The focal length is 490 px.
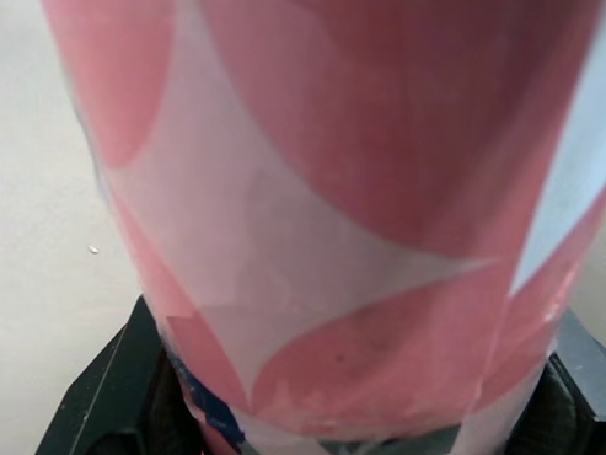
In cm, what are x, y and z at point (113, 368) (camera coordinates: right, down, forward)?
(-2.6, 1.9, 6.5)

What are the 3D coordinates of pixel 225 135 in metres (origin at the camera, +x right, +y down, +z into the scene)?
(-0.008, -0.009, 0.048)

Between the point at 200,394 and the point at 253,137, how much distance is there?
0.035 m

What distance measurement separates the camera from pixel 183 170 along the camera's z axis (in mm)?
52

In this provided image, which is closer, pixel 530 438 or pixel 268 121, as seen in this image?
pixel 268 121

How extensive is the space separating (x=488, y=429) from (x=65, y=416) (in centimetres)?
5.5

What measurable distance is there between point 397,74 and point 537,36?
0.044 feet

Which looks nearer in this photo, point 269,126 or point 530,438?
point 269,126

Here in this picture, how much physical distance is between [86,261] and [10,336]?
0.079 feet

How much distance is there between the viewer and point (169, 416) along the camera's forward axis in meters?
0.064

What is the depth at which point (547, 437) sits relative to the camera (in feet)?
0.209

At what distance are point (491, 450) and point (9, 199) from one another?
12.9 centimetres

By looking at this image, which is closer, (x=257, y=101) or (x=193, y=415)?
(x=257, y=101)

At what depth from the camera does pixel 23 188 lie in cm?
13.2

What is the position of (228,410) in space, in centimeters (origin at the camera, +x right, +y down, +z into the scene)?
(-0.9, 2.3, 6.0)

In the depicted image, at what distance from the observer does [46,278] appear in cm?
11.9

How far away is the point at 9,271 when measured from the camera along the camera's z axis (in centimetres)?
12.0

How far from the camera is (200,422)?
6.6 cm

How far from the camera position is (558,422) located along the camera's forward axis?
0.062 m

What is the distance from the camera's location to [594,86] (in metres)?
0.052
